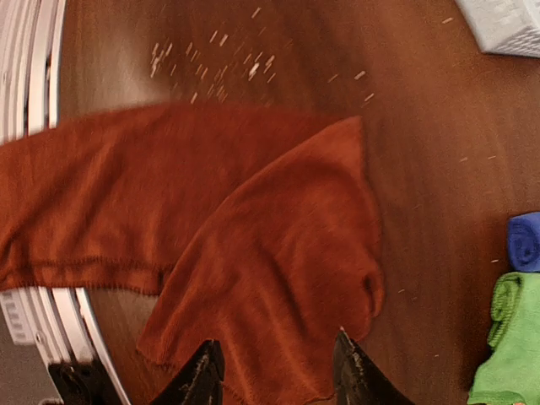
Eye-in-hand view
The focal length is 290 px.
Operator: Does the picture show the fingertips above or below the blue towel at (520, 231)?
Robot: below
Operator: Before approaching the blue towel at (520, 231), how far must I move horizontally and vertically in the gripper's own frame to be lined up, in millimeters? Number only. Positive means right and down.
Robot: (233, 21)
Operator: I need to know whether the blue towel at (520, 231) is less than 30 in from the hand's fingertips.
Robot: yes
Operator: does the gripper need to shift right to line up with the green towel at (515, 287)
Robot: yes
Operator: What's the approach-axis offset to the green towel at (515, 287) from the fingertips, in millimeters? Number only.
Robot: 80
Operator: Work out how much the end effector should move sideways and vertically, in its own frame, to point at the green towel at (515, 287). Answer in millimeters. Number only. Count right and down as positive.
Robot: (220, 62)
